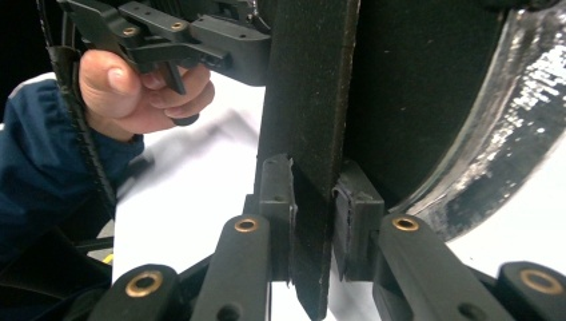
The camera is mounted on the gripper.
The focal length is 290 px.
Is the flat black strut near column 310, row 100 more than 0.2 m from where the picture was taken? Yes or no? no
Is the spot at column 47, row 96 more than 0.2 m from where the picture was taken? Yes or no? yes
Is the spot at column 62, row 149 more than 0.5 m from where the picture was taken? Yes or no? no
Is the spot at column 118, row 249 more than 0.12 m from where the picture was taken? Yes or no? yes
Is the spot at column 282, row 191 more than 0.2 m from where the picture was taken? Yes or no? no
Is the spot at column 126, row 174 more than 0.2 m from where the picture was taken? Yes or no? yes
